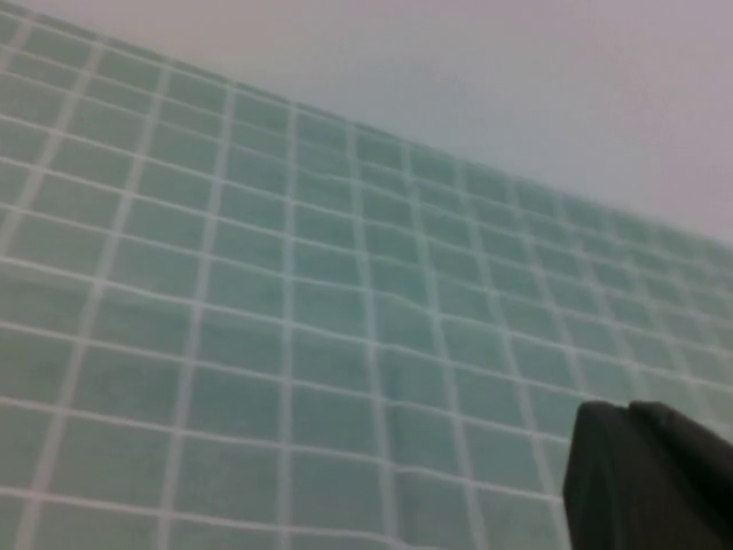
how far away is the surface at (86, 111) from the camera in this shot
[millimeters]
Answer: 503 mm, roughly.
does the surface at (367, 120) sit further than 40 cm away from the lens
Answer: Yes
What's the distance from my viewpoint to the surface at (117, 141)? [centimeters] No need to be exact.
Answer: 49 cm.
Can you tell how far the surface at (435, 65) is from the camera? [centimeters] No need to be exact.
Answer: 60 cm from the camera.
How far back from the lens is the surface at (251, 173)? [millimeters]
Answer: I'd estimate 527 mm.
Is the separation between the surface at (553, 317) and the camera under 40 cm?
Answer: No
